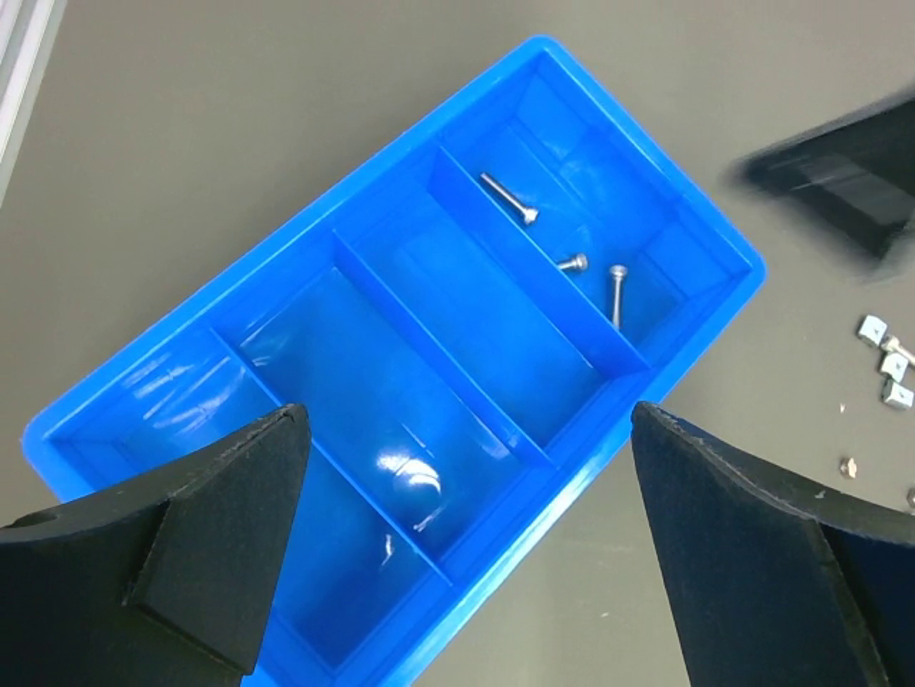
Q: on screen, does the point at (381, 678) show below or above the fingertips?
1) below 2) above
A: 1
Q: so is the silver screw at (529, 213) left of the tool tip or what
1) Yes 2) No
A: 2
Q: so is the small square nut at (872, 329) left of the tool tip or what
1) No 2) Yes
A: 1
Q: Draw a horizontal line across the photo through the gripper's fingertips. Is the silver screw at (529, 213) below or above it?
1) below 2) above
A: 2
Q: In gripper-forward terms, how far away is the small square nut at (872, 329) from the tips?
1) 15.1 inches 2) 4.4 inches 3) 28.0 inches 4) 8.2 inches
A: 4
